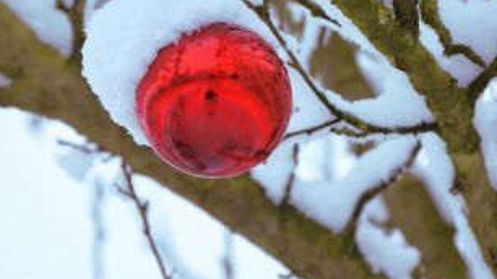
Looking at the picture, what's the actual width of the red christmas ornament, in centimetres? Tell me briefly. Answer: Close to 7.0 centimeters.
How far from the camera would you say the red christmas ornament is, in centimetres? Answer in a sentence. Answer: I'd say 49.0 centimeters.
